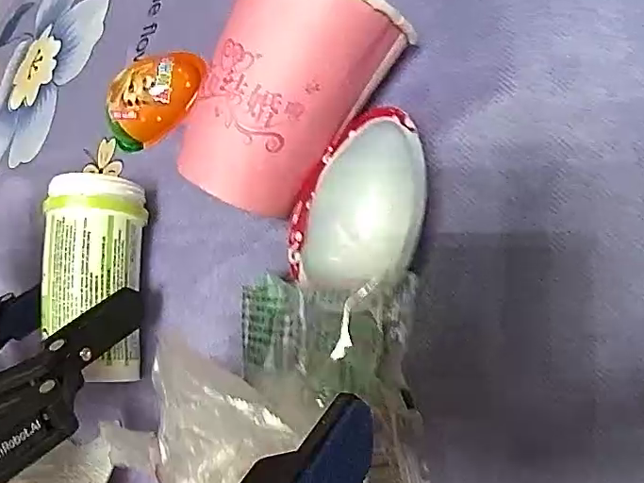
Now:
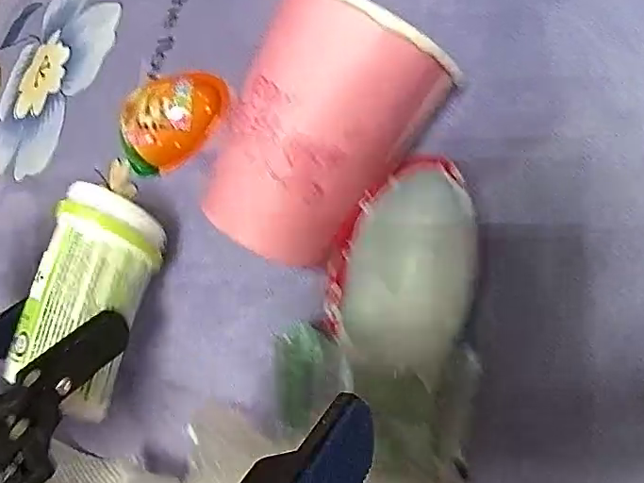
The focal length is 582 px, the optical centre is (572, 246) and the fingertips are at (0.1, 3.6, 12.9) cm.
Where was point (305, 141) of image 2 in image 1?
[269, 97]
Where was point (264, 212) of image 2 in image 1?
[233, 166]
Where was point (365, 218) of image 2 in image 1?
[326, 170]
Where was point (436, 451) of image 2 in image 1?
[382, 379]
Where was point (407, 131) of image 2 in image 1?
[364, 86]
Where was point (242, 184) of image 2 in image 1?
[214, 142]
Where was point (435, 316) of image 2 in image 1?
[388, 255]
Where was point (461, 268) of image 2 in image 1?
[411, 207]
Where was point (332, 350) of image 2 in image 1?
[293, 293]
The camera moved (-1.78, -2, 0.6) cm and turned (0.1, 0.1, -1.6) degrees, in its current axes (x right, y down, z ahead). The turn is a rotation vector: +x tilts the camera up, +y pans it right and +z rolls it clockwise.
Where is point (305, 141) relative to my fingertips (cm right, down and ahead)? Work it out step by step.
Same point in image 1: (269, 97)
Lens distortion: too large to triangulate
Estimated depth ≈ 16.2 cm
Right of the camera ≈ -8.1 cm
Down from the camera ≈ -3.2 cm
Offset = (right, down, depth) - fingertips = (-8.1, -3.2, 16.2) - (0.1, 3.6, 12.9) = (-8.2, -6.8, 3.3) cm
Between the fingers? no
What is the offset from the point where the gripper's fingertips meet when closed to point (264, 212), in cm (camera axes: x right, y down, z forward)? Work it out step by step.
Same point in image 1: (233, 166)
Lens distortion: too large to triangulate
Estimated depth ≈ 16.5 cm
Right of the camera ≈ -9.7 cm
Down from the camera ≈ -1.1 cm
Offset = (right, down, depth) - fingertips = (-9.7, -1.1, 16.5) - (0.1, 3.6, 12.9) = (-9.8, -4.7, 3.6) cm
Between the fingers? no
